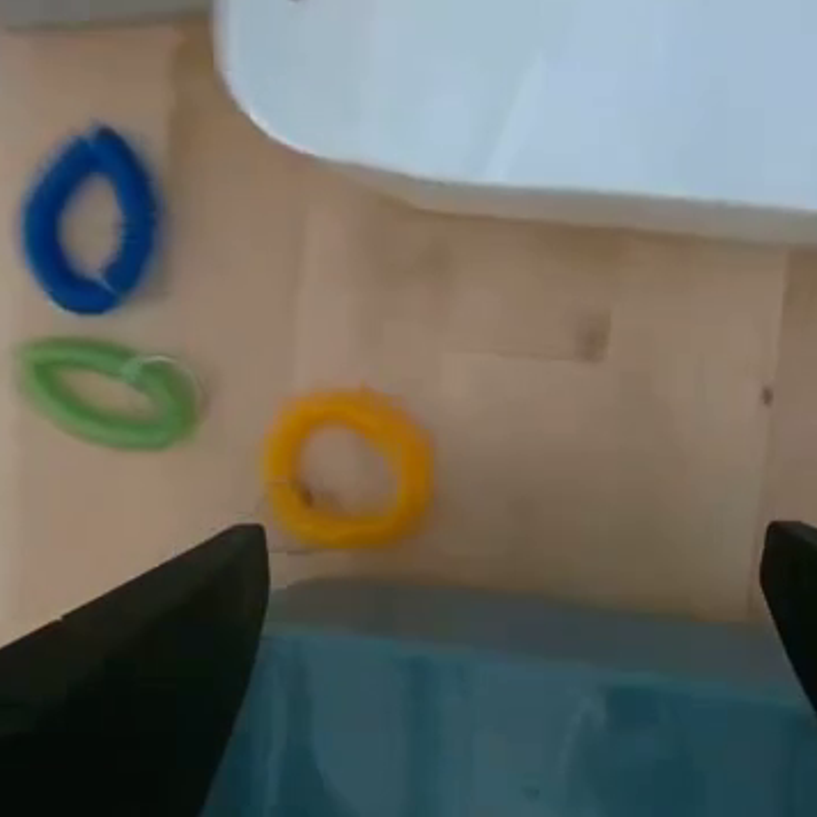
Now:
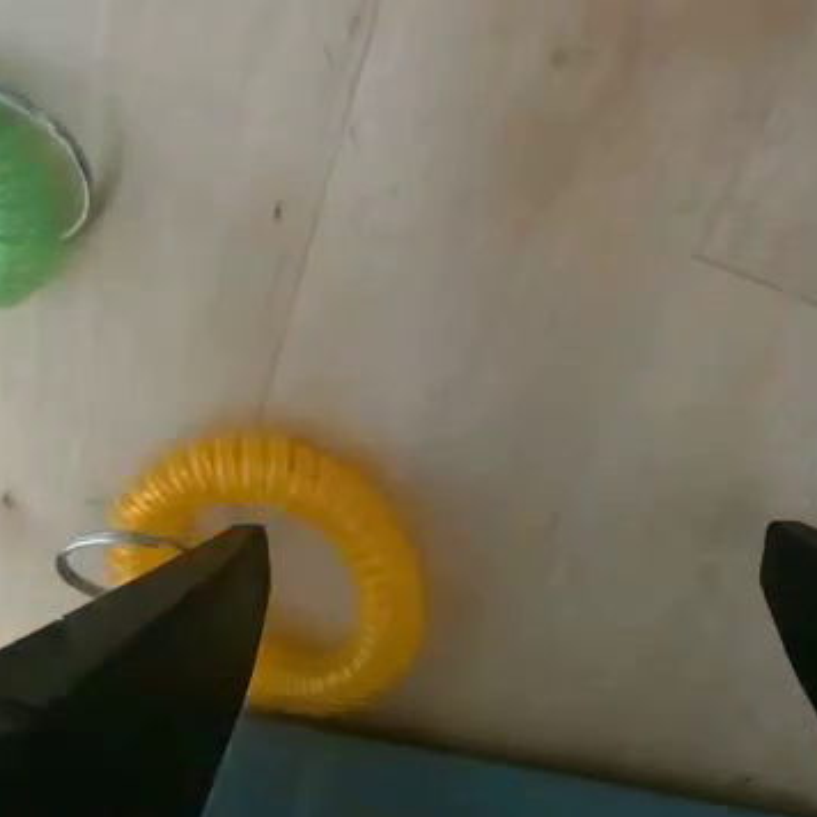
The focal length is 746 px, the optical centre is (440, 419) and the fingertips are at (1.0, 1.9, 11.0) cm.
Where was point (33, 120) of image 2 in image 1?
[178, 367]
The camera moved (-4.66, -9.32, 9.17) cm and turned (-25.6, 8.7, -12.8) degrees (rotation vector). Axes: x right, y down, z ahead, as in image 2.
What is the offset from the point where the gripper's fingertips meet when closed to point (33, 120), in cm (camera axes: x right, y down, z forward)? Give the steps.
Match in image 1: (178, 367)
Lens distortion: small
With the camera's turn undone = (178, 367) rotated by (25.6, -8.7, 12.8) degrees = (48, -114)
Shift in y = -114 - 120 = -234 px
Pixels from centre = -114 - 419 = -533 px
Depth = (focal length · move down - pixels from centre · move ahead) / shift = (746 · (-9.32) - (-533) · 9.17) / (-234) = (-6952.72 - (-4887.61)) / (-234) = -2065.11 / (-234) = 8.8 cm
Right of the camera = (x - centre x) · depth / focal length = (33 - 440) · 8.8 / 746 = -4.8 cm
Down from the camera = (y - centre y) · depth / focal length = (120 - 419) · 8.8 / 746 = -3.5 cm
From the fingertips = (right, down, depth) - fingertips = (-4.8, -3.5, 8.8) - (1.0, 1.9, 11.0) = (-5.8, -5.4, -2.2) cm
Would closing now pinch that exact spot? no
